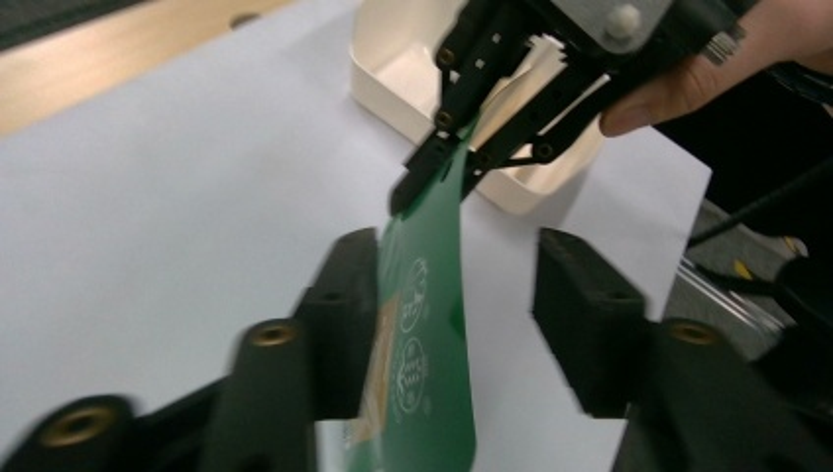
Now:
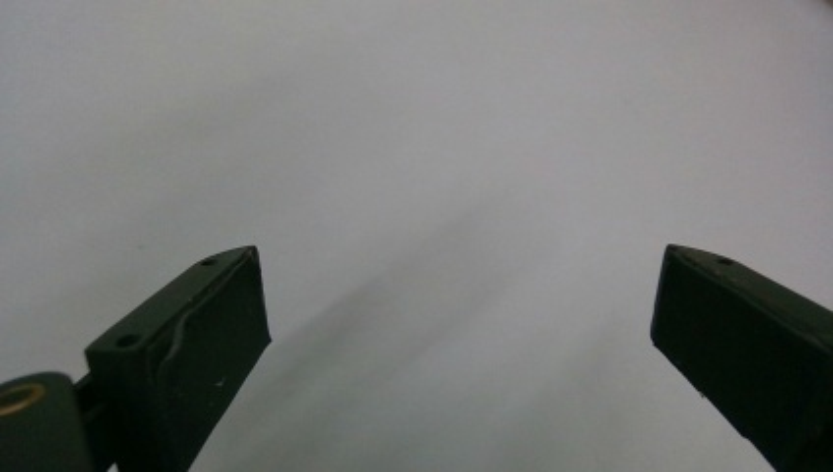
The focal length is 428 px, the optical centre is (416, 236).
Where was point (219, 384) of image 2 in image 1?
on the gripper
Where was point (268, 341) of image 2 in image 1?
on the gripper
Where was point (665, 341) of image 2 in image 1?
on the gripper
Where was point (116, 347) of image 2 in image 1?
on the gripper
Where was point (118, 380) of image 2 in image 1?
on the gripper
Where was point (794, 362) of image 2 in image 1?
on the gripper
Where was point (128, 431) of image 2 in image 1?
on the gripper
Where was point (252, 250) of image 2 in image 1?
on the gripper
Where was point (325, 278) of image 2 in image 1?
out of view
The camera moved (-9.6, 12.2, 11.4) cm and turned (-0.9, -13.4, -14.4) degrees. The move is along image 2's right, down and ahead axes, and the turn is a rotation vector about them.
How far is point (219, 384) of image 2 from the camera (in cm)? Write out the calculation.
Match in image 1: it moves with the camera, so can't triangulate
Depth ≈ 7.4 cm
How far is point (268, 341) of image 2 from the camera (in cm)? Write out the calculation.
Match in image 1: it moves with the camera, so can't triangulate
Depth ≈ 9.3 cm
